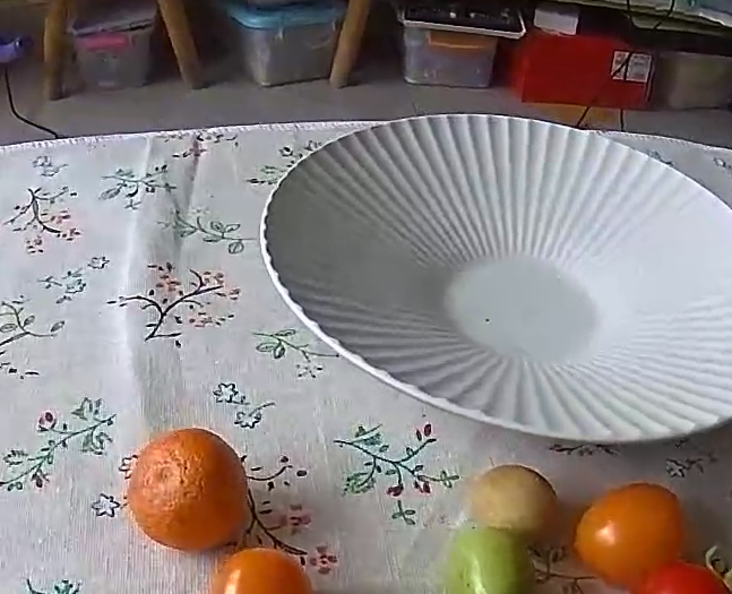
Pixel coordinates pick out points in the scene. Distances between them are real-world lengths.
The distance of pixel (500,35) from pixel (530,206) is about 94.6 centimetres.
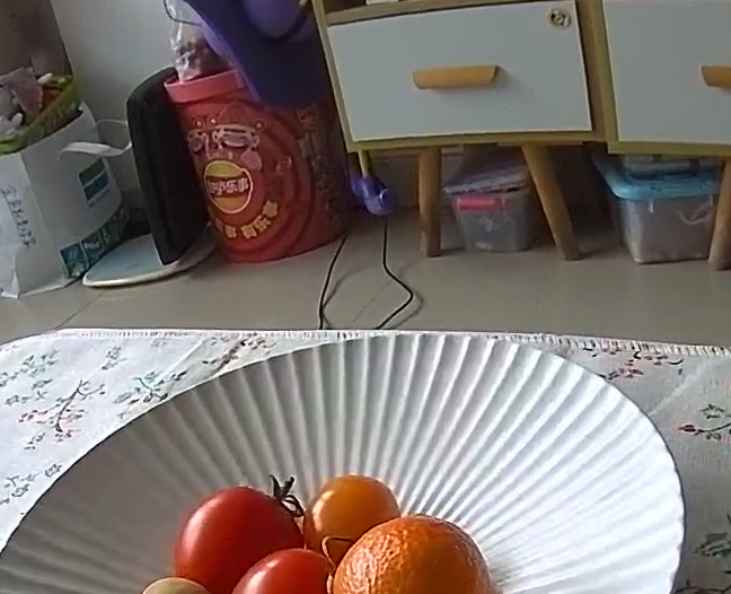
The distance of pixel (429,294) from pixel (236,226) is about 40.9 centimetres.
